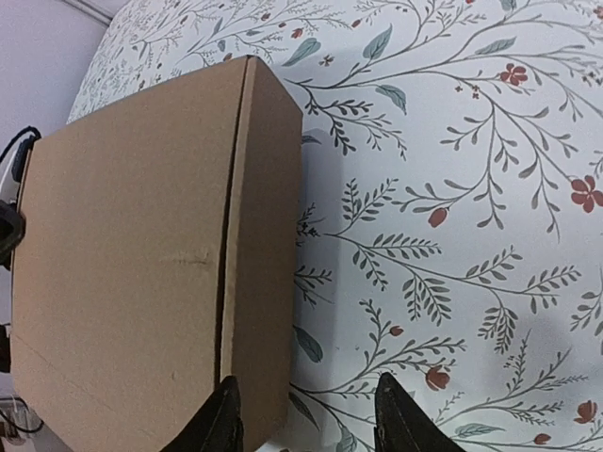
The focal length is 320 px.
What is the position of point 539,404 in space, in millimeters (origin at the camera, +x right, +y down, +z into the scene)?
(110, 84, 105)

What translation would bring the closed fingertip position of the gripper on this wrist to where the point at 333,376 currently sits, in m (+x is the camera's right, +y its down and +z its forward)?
(0.015, 0.031, 0.069)

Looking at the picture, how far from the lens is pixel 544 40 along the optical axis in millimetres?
129

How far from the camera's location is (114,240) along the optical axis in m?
0.150

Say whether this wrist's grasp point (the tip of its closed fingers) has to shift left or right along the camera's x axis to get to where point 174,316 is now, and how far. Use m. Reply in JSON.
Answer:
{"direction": "left", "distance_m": 0.056}

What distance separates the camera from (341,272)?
17.2 centimetres

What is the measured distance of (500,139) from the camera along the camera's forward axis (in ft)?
0.456

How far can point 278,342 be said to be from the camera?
6.00 inches

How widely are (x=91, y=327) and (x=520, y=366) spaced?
0.225 m

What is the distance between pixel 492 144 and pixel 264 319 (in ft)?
0.464

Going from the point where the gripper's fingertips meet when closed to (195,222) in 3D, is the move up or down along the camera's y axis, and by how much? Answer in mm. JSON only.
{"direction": "up", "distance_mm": 53}

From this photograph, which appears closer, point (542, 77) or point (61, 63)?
point (542, 77)

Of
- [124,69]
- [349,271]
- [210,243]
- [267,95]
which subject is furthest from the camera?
[124,69]

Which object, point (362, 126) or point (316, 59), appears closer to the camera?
point (362, 126)

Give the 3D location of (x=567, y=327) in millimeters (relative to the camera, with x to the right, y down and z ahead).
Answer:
(121, 47, 107)

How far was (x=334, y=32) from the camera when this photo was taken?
0.685ft

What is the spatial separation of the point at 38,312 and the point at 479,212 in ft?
0.994

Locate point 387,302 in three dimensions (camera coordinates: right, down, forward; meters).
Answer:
(0.043, 0.040, 0.156)

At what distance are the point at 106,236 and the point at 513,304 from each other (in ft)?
0.685

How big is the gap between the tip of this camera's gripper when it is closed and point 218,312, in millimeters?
48

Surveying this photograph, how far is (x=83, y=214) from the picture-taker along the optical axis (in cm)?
16.7

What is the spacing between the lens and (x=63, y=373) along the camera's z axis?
0.163 metres

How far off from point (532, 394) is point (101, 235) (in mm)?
236

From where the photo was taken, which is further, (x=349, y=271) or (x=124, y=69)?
(x=124, y=69)

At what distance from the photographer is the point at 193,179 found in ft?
0.437

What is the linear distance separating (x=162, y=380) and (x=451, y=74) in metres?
0.221

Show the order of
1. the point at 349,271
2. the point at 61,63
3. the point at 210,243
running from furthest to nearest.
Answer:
the point at 61,63 > the point at 349,271 > the point at 210,243
